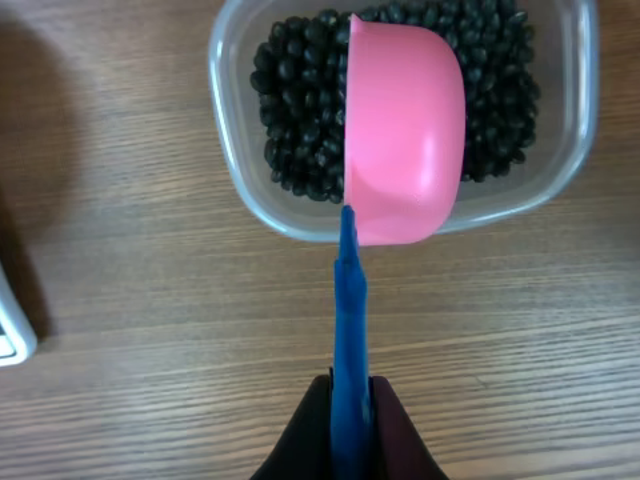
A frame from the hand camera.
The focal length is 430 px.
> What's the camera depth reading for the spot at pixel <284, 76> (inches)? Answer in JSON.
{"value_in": 8.0}
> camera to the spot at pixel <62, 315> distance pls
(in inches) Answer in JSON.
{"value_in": 11.8}
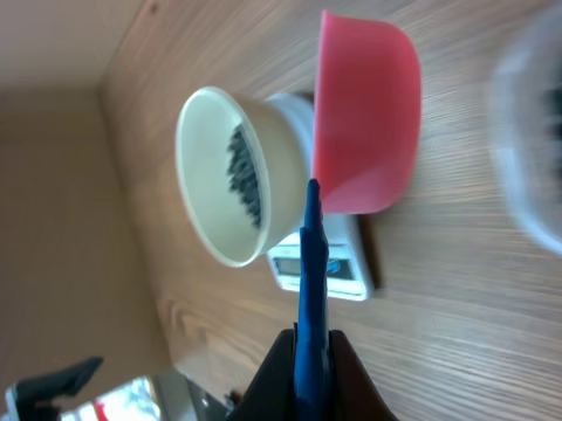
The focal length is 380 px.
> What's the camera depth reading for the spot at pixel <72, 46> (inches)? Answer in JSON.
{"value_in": 29.8}
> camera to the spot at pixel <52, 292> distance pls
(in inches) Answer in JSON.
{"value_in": 37.6}
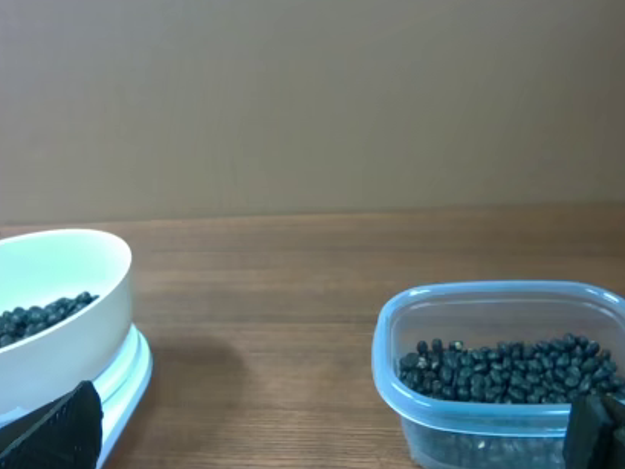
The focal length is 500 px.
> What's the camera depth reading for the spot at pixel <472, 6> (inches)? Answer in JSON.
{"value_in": 20.1}
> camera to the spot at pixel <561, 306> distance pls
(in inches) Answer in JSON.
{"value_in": 12.5}
